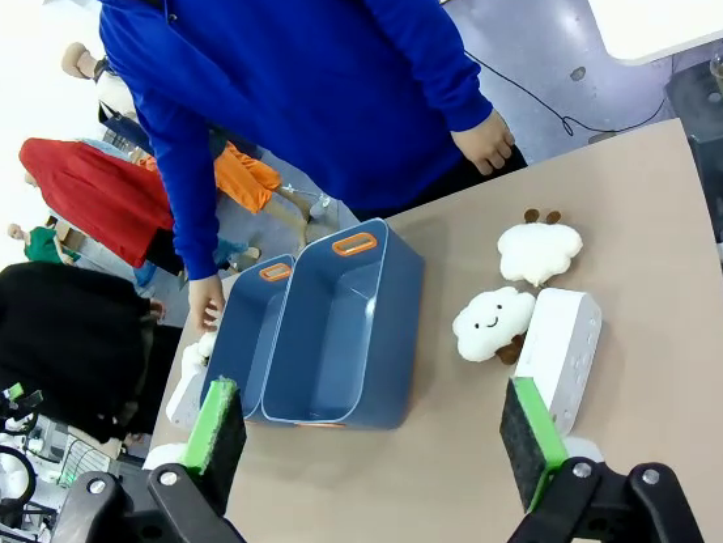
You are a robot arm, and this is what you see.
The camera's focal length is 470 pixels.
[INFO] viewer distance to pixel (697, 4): 49 cm
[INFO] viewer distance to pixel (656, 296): 42 cm
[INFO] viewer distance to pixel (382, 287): 58 cm
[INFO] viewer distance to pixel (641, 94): 150 cm
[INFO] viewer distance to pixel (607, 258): 48 cm
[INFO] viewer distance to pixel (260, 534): 66 cm
